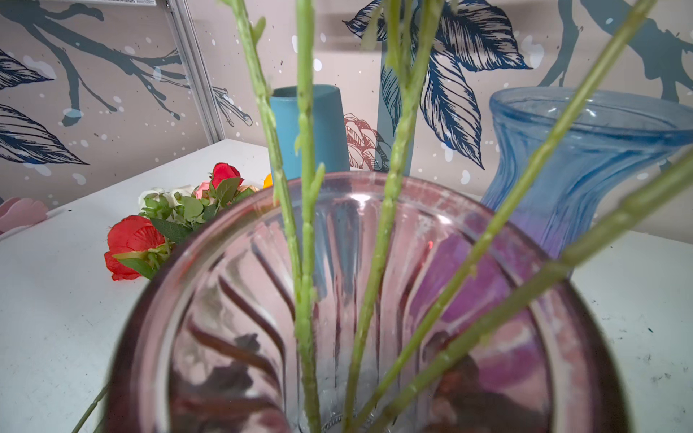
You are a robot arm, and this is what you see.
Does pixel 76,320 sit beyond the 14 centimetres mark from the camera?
Yes

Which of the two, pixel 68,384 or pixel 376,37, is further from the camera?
Pixel 376,37

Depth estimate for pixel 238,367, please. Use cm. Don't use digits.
Six centimetres

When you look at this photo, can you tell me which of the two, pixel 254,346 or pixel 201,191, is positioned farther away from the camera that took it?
Pixel 201,191

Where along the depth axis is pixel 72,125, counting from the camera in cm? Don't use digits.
Fifty-three centimetres

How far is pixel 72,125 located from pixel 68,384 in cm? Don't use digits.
Fifty-five centimetres

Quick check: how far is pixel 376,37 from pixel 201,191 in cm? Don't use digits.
Forty-two centimetres

